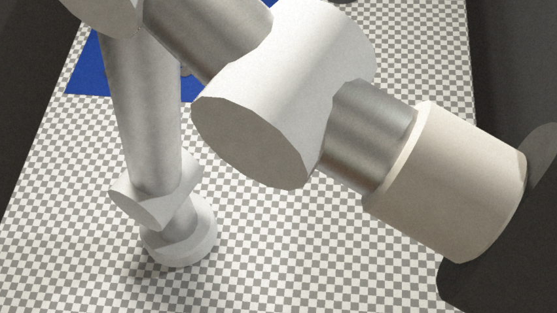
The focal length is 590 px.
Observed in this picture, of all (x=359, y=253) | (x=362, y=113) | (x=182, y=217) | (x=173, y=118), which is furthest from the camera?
(x=359, y=253)

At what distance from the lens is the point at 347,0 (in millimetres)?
1013

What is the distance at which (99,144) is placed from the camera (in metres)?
0.899

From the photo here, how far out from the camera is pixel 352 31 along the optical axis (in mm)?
324

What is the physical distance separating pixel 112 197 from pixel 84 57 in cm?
40.7

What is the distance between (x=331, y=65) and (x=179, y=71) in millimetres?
194

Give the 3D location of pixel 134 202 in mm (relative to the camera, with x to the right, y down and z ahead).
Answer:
(-157, 51, 646)

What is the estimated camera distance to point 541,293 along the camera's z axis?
0.323 meters

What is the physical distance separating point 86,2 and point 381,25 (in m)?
0.712

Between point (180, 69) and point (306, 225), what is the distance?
348mm

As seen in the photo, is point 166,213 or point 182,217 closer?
point 166,213

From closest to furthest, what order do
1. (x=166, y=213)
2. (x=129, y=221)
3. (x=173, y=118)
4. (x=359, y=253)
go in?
(x=173, y=118), (x=166, y=213), (x=359, y=253), (x=129, y=221)

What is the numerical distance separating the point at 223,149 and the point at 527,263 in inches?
7.08

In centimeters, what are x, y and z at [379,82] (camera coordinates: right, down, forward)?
(15.7, -11.5, 92.2)

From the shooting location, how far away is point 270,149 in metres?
0.312

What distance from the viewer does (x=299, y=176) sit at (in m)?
0.319

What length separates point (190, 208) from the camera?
0.733 m

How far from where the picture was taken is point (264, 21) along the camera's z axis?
323 mm

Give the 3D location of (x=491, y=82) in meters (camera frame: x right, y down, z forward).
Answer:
(0.375, -0.130, 1.040)

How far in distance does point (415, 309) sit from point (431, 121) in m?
0.470

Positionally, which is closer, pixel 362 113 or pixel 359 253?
pixel 362 113

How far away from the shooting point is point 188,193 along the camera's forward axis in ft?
2.271

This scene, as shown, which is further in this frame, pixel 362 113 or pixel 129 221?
pixel 129 221
